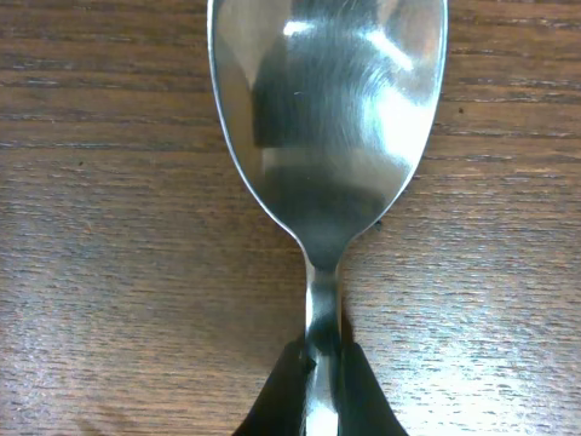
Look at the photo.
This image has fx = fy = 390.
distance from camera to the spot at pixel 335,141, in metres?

About 0.076 m.

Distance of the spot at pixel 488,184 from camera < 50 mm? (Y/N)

N.

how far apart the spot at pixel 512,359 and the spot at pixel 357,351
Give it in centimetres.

About 4.3 cm.

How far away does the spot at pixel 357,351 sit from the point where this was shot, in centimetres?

About 8.3 cm.

